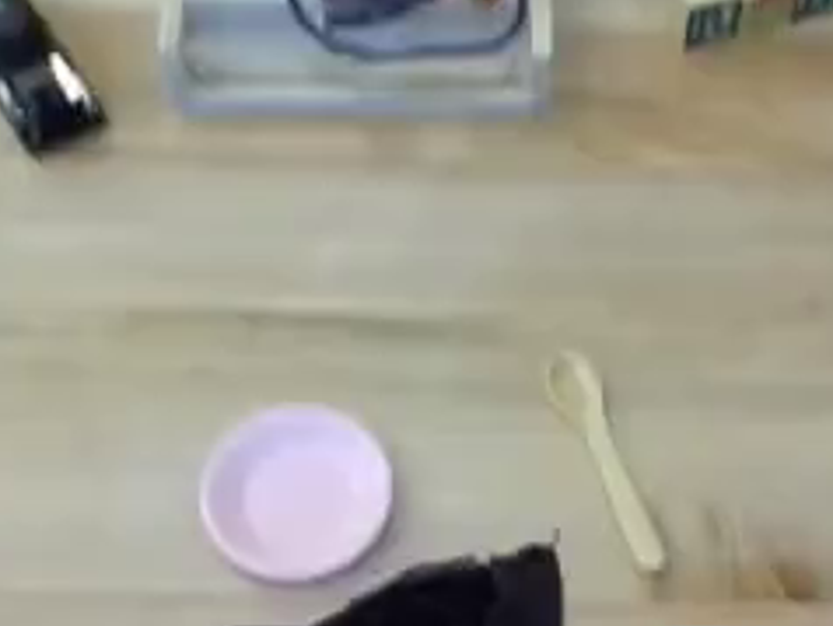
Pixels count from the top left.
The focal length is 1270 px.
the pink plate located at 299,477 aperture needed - 78 mm
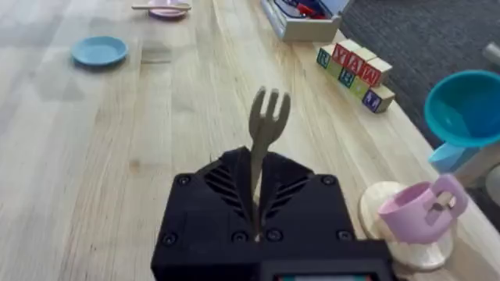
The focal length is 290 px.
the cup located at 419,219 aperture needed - 68 mm
